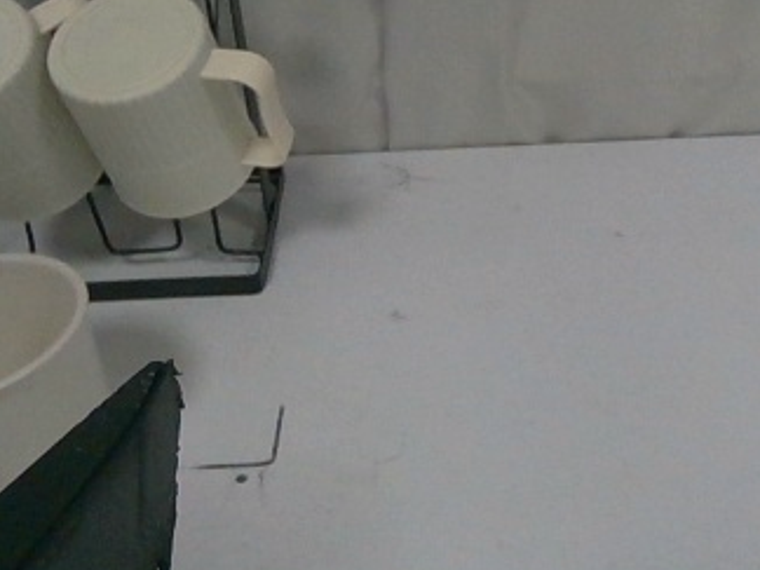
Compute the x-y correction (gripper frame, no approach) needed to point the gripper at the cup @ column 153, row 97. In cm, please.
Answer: Left: 14.2 cm / down: 11.8 cm
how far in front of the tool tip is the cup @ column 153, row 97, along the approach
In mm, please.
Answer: 302 mm
